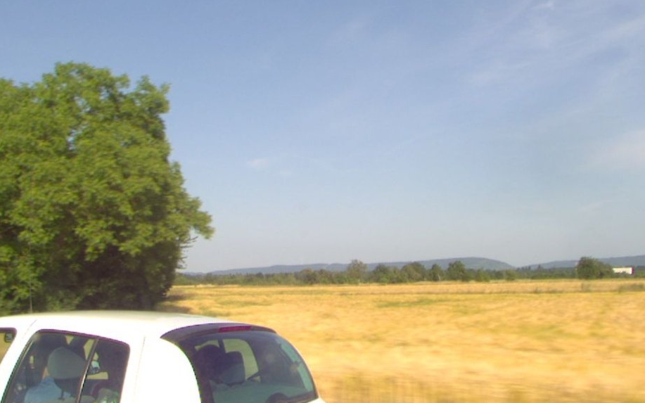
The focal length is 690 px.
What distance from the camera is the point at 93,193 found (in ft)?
81.5

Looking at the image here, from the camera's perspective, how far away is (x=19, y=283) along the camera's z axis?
2735 cm

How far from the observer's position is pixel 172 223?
28.2 m

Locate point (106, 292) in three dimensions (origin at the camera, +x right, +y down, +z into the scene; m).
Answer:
(-10.42, 4.18, 32.14)

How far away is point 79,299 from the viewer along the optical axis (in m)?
29.4

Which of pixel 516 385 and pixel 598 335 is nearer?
pixel 516 385

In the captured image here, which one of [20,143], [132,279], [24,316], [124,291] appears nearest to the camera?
[20,143]

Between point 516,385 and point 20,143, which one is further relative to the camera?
point 20,143

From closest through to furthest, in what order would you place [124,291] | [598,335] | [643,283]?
[598,335] → [124,291] → [643,283]

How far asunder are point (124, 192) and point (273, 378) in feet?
76.9

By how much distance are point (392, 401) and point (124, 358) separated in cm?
645

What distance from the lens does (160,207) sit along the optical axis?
92.0 feet

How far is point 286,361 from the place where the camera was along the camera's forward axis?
2958 millimetres

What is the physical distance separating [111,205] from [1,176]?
13.6 ft

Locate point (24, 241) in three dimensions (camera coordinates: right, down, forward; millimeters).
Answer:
(-13533, 1683, 30154)

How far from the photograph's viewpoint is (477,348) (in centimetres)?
1607

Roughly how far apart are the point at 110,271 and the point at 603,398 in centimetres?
2899

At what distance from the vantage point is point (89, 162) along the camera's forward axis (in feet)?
85.0

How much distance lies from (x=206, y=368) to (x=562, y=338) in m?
18.1

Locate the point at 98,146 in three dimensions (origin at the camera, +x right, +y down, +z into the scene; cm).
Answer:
(-885, -209, 2687)

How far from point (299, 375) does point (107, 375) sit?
3.41 ft

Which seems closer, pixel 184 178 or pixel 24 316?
pixel 24 316

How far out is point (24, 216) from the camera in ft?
83.3
